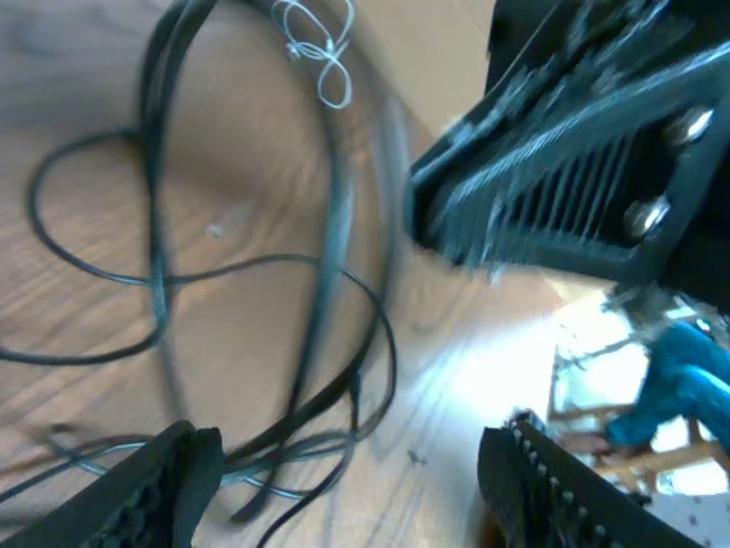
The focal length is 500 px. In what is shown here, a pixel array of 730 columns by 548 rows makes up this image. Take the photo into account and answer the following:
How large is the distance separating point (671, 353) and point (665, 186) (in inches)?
82.92

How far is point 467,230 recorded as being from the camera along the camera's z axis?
9.4cm

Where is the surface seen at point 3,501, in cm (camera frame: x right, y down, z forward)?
(-20.0, 12.6, 26.5)

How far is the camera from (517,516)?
8.7cm

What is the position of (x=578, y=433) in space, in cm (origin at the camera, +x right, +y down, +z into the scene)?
(93.2, 69.3, 216.6)

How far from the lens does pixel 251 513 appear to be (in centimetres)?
35.9

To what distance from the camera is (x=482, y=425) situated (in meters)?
0.607

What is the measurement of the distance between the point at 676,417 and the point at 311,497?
1.860 meters

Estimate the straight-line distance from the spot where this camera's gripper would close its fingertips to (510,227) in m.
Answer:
0.054

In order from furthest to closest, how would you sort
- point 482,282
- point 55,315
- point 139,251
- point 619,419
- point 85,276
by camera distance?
point 619,419, point 482,282, point 139,251, point 85,276, point 55,315

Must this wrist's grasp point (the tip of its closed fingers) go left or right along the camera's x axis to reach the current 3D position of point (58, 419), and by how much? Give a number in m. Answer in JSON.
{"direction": "left", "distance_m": 0.188}

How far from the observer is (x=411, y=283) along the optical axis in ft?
2.085

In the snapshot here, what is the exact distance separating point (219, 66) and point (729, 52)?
1.848ft

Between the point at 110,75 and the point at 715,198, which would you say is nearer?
the point at 715,198

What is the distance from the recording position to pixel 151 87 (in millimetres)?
478

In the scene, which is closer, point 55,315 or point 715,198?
point 715,198

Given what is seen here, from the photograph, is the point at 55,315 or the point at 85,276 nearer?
the point at 55,315

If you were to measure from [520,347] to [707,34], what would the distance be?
27.84 inches

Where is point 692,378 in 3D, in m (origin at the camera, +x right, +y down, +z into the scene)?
(1.126, 0.358, 1.709)

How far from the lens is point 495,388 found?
66.4 centimetres

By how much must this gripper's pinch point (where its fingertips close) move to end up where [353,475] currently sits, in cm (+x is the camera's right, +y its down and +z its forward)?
(-0.7, 14.6, 34.4)

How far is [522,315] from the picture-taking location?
81.7cm

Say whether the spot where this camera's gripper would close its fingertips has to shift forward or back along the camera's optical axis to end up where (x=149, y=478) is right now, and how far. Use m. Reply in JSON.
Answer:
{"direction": "back", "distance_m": 0.023}

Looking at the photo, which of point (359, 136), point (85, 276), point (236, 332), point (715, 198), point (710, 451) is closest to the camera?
point (715, 198)

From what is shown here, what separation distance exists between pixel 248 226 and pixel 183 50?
22.0 cm

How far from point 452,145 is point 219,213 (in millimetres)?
403

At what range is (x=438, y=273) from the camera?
69.7 cm
